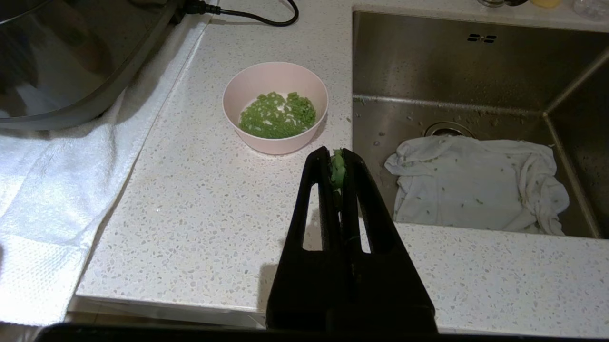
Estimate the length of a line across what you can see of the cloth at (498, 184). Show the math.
Actual size ≈ 30.7 cm
Opposite edges: (399, 176), (565, 190)
Size in pixels = √((565 - 399)² + (190 - 176)²) = 167 px
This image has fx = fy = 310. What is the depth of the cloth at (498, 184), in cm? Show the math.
Depth = focal length · actual size / size in pixels = 310 · 30.7 / 167 = 57.0 cm
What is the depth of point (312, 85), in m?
0.366
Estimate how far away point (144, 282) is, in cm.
27.3
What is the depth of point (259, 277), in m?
0.279
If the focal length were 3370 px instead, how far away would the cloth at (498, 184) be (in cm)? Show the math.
Depth = focal length · actual size / size in pixels = 3370 · 30.7 / 167 = 619.5 cm
